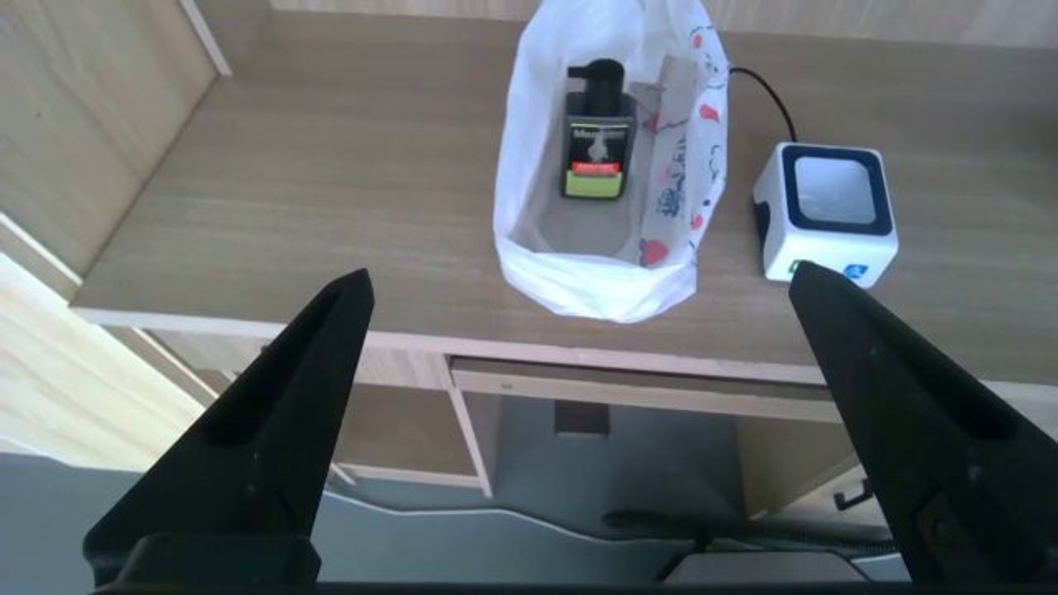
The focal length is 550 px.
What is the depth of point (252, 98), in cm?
60.2
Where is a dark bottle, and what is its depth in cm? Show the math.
Pixel: (600, 108)
Opposite edges: (566, 127), (633, 131)
Apparent size = √((633 - 566)² + (131 - 127)²) = 67 px
Actual size ≈ 5.7 cm
Distance = focal length · actual size / apparent size = 550 · 5.7 / 67 = 46.8 cm
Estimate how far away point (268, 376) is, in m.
0.093
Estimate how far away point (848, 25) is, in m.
0.664
